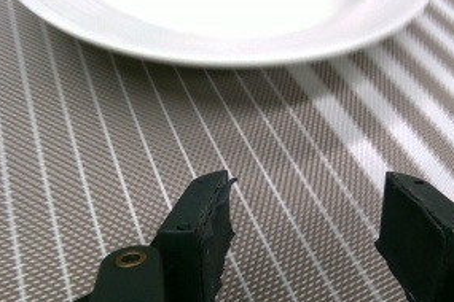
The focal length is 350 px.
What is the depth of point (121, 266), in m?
0.064
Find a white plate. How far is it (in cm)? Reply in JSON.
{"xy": [223, 29], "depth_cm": 17.7}
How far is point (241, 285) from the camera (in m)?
0.114
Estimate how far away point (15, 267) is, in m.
0.112
